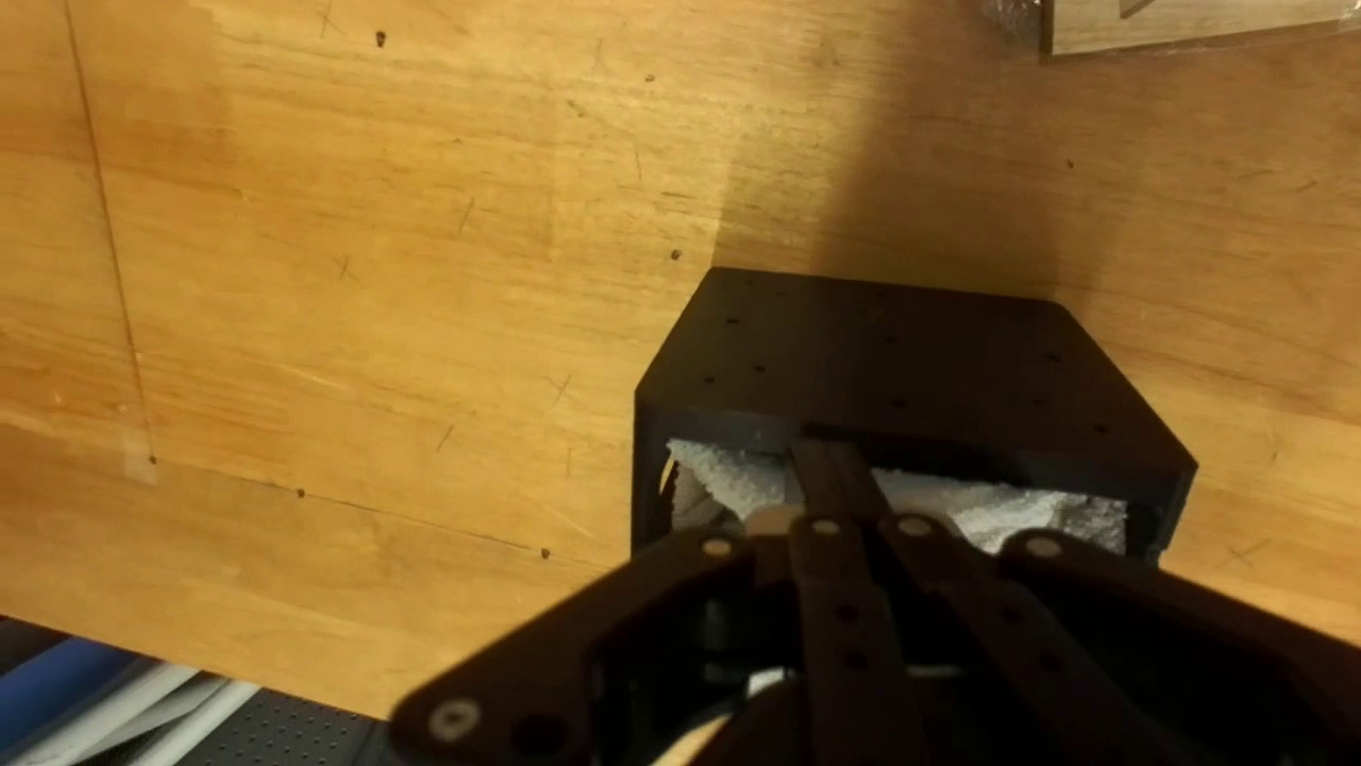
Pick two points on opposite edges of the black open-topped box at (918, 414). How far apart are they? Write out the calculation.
True size ~ 13.6 cm
Edge pixels: (635, 408), (1160, 420)
Apparent size = sqrt((1160 - 635)**2 + (420 - 408)**2) = 525 px
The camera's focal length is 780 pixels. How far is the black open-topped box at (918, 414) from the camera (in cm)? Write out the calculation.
Depth = focal length * true size / apparent size = 780 * 13.6 / 525 = 20.2 cm
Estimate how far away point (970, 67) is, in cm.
27.4
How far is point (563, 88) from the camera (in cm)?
30.3
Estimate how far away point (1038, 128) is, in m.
0.28
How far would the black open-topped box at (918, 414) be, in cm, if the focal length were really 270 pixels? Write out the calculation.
Depth = focal length * true size / apparent size = 270 * 13.6 / 525 = 7.0 cm
